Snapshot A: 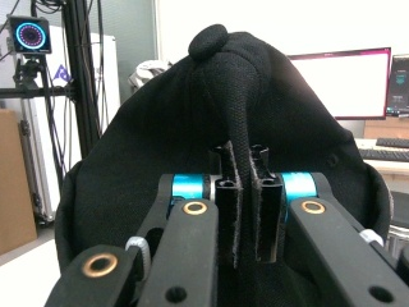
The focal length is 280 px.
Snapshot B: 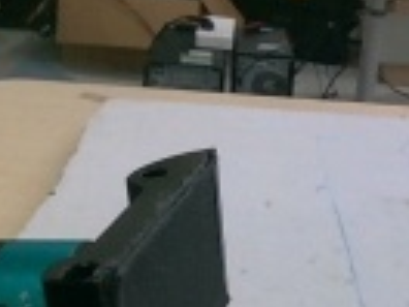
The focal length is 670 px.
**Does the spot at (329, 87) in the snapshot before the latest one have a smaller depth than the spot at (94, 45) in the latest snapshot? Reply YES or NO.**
YES.

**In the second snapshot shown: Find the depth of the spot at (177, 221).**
0.09 m.

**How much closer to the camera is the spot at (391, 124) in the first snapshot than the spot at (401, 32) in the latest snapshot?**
0.56 m.

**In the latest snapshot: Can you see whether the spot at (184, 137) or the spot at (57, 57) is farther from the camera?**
The spot at (57, 57).

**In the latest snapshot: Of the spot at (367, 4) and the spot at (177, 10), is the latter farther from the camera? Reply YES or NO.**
YES.

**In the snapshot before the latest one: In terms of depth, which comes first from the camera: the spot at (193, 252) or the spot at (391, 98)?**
The spot at (193, 252).

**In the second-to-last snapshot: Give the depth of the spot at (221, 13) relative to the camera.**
2.79 m.

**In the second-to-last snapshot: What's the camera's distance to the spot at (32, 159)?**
1.82 m.

